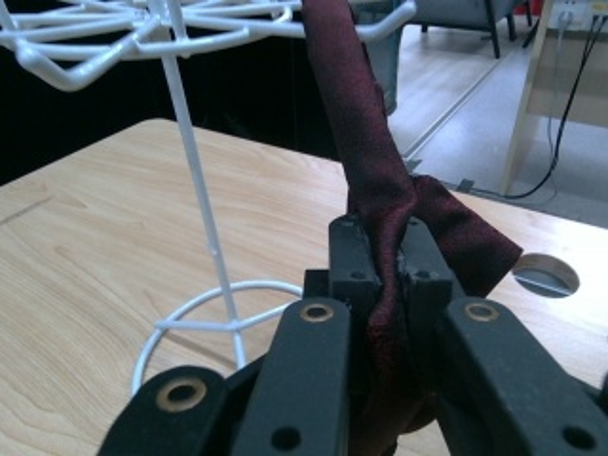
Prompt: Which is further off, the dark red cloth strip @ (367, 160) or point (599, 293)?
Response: point (599, 293)

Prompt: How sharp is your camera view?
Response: Somewhat soft and grainy

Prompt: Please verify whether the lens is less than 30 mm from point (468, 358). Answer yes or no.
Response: no

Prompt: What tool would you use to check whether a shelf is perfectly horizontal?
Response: A spirit level

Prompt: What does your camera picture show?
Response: My black gripper is holding a piece of dark red fabric next to a white wire rack on a light wooden table.

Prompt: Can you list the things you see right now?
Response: I see my black gripper, a dark red piece of fabric, a white wire rack, a wooden table with a round hole, and some black cable in the background.

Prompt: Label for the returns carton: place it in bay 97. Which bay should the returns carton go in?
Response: The returns carton should go in bay 97.

